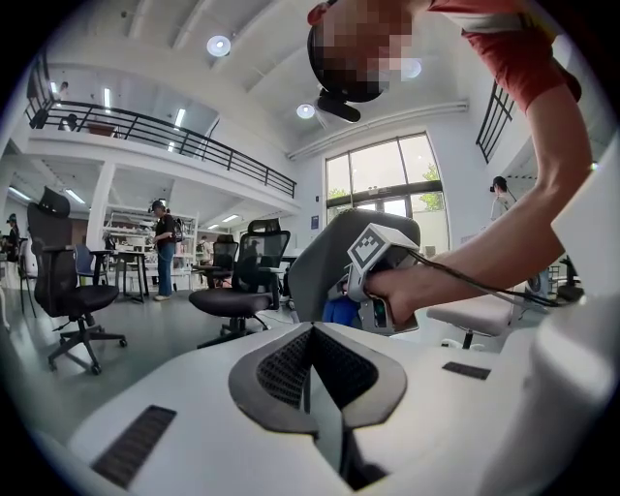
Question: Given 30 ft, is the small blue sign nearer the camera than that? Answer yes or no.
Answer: yes

